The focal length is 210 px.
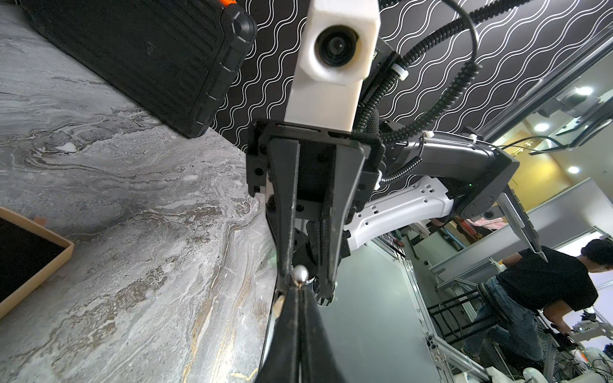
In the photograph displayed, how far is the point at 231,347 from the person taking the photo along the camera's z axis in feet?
0.98

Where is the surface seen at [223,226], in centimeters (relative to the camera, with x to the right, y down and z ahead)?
(-15.5, 8.3, 42.0)

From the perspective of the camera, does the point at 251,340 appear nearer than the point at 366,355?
Yes

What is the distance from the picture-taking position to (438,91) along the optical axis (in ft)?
1.84

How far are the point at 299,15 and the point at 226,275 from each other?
553 millimetres

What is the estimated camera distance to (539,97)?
21.04 inches

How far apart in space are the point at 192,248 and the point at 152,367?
0.15 meters

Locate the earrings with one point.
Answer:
(300, 274)

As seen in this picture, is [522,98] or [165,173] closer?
[165,173]

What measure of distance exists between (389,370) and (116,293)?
52.2 cm

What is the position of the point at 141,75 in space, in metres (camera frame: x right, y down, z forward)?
(-0.330, -0.203, 0.441)

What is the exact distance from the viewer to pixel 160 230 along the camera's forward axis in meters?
0.34

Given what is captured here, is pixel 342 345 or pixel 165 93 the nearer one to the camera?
pixel 342 345

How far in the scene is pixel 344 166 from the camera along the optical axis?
5.39 inches

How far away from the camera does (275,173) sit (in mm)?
131

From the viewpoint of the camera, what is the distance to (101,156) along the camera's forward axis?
351 millimetres

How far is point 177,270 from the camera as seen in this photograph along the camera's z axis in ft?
1.04

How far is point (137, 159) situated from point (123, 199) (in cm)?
9.2
